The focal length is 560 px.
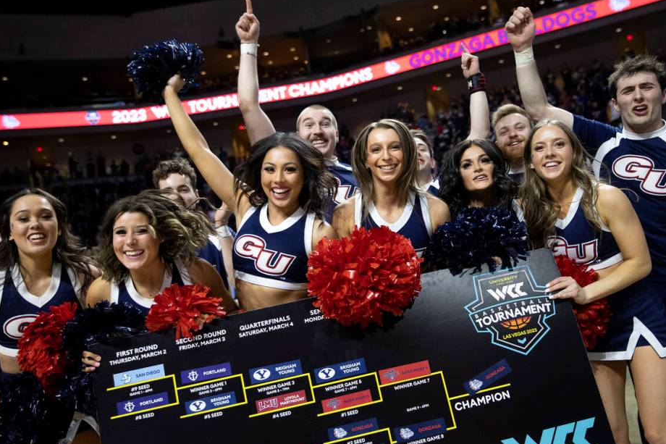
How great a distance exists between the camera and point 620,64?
3.02 m

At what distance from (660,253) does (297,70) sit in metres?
21.4

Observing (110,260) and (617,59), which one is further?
(617,59)

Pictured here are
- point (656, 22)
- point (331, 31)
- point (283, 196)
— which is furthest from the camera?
point (331, 31)

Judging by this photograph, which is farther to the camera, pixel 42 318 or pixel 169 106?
pixel 169 106

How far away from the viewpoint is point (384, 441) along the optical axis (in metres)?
2.01

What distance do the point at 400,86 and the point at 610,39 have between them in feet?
22.7

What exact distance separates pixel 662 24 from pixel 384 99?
30.0ft

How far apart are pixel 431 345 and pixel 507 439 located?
16.2 inches

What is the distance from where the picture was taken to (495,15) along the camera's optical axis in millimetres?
19948

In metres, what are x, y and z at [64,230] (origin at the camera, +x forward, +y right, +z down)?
(2.81, -1.35, 0.04)

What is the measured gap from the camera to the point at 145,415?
202cm

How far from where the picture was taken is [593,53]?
18.6 meters

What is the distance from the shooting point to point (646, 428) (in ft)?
7.27

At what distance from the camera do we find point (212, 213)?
1404 cm

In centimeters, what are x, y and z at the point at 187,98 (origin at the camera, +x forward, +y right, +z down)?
(1948, -503, -426)

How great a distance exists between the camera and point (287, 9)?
73.1 ft

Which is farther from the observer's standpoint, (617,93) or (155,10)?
(155,10)

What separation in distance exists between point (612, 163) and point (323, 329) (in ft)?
5.81

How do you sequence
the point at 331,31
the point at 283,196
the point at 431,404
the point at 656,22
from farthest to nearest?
the point at 331,31 > the point at 656,22 > the point at 283,196 > the point at 431,404

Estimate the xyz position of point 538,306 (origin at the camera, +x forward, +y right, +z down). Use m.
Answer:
(2.11, 0.77, 0.32)

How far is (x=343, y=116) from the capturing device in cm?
2204

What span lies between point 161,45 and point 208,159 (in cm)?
59
